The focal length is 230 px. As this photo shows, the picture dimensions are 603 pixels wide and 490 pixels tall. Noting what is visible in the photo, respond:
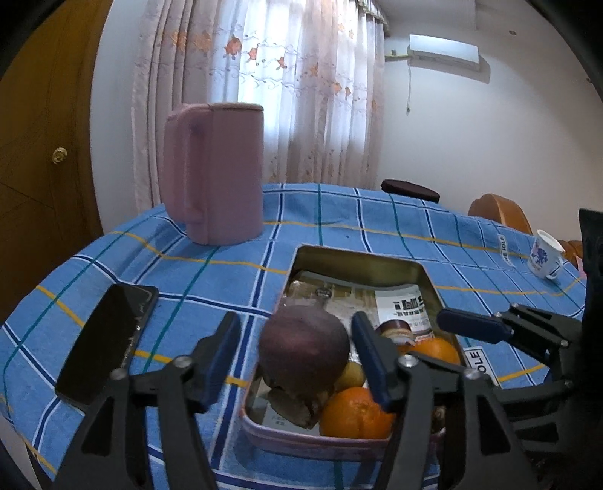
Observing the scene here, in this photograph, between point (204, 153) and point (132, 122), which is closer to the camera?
point (204, 153)

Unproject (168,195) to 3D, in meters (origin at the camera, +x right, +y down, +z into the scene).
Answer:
(-0.158, -0.079, 0.250)

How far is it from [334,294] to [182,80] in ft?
3.103

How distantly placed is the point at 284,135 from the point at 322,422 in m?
1.361

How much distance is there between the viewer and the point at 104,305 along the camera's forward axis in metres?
0.186

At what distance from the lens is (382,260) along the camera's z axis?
0.249 m

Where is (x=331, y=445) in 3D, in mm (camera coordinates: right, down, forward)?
(18, 94, 86)

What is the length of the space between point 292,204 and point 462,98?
2609 mm

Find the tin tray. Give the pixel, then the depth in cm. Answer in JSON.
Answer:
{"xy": [362, 260], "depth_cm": 25.6}

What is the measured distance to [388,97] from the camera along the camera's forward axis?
1.980 m

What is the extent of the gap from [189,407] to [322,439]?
0.067 meters

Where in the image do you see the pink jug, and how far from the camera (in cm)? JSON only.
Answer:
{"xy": [215, 173], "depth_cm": 29.3}

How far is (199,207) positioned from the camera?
1.016ft

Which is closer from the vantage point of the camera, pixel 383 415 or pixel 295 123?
pixel 383 415

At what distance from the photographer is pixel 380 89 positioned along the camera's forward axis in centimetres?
183.0

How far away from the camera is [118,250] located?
0.256 metres

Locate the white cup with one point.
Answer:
[545, 254]

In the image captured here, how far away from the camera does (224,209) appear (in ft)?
1.053

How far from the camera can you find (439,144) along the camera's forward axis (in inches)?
75.38

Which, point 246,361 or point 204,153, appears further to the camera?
point 204,153
